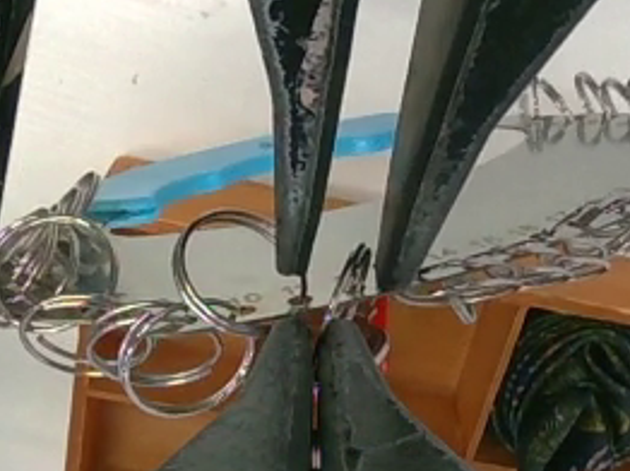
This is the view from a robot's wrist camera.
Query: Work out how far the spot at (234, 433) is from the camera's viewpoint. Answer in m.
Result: Somewhere near 0.097 metres.
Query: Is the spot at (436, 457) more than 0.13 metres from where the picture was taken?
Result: no
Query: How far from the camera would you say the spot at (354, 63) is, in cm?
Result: Looks like 37.5 centimetres.
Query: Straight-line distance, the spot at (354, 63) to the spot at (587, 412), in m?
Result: Estimated: 0.167 metres.
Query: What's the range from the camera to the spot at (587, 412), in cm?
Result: It's 37.1 centimetres away.
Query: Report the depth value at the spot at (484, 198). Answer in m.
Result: 0.184 metres.
